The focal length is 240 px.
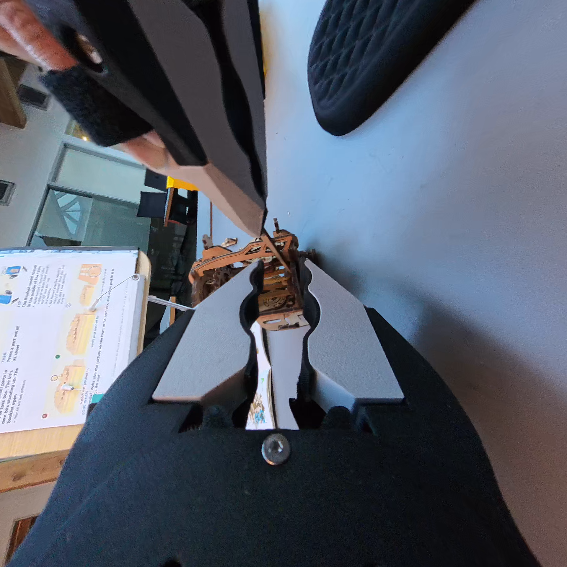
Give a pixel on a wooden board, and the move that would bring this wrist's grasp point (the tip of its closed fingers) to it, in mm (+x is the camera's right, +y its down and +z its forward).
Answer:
[35, 443], offset (-360, 247, 194)

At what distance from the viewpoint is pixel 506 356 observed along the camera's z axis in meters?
0.093

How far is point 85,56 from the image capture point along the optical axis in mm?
58

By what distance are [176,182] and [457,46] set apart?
494 mm

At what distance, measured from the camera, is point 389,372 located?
2.76 inches

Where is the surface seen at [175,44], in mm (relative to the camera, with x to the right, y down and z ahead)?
(-31, -68, 68)

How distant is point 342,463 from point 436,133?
154mm

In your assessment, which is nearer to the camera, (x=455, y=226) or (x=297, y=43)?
(x=455, y=226)

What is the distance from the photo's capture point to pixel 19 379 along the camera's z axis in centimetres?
36.7

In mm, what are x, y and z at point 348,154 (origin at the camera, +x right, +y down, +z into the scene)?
(49, -98, 182)

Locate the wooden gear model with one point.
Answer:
(233,260)

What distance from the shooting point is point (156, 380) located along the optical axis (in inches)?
2.70

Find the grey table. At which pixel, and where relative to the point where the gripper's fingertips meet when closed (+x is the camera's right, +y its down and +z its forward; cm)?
[429, 245], offset (7.6, -0.5, -3.0)

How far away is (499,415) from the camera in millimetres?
93

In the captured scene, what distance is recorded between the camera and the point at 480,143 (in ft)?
0.352

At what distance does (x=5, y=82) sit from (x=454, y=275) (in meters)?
5.608

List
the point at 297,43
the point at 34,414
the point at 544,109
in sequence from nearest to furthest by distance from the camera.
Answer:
1. the point at 544,109
2. the point at 297,43
3. the point at 34,414

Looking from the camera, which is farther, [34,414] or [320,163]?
[34,414]

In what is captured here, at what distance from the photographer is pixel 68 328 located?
0.403 meters

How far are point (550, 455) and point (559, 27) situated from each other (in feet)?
0.507
